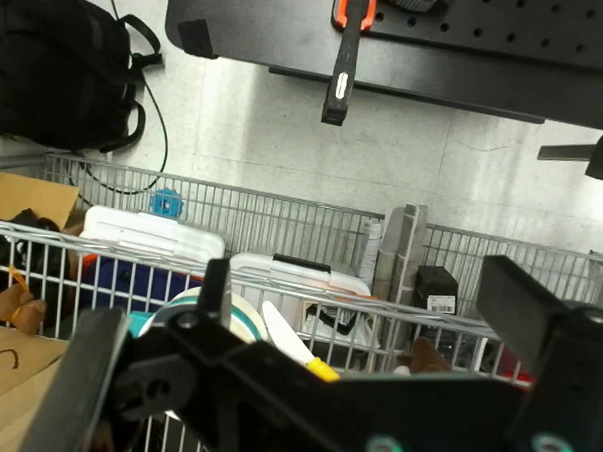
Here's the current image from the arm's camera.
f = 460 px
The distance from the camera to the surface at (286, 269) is 90.4 centimeters.
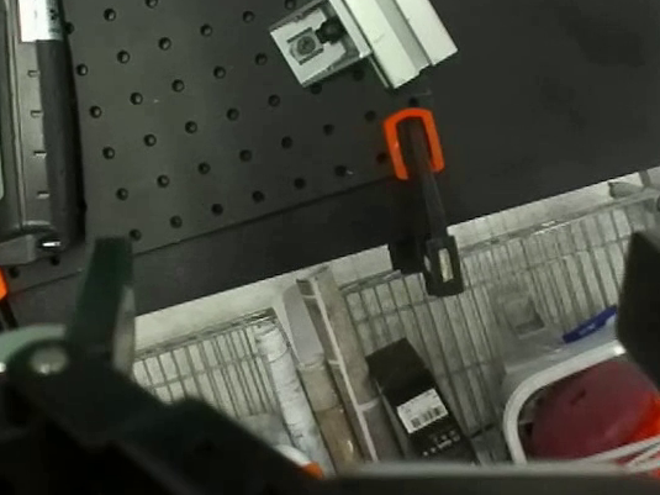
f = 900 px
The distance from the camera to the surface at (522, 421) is 114.0 centimeters.
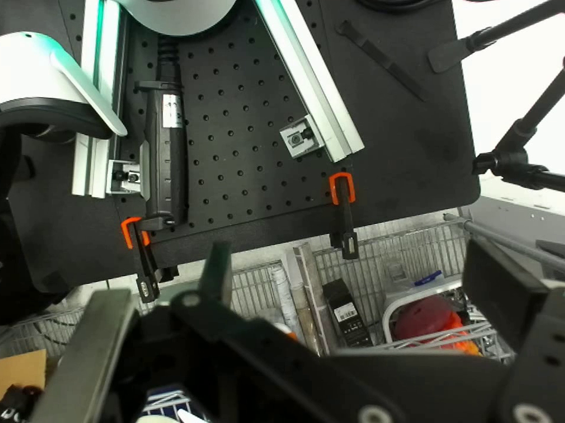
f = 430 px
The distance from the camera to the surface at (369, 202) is 55.4 centimeters.
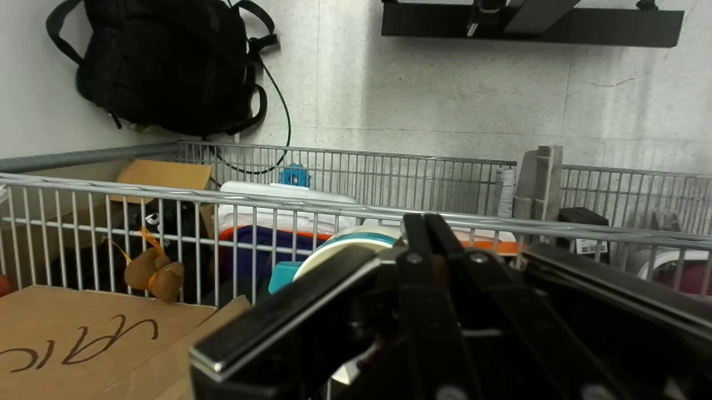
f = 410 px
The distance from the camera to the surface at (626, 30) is 85.3 centimeters.
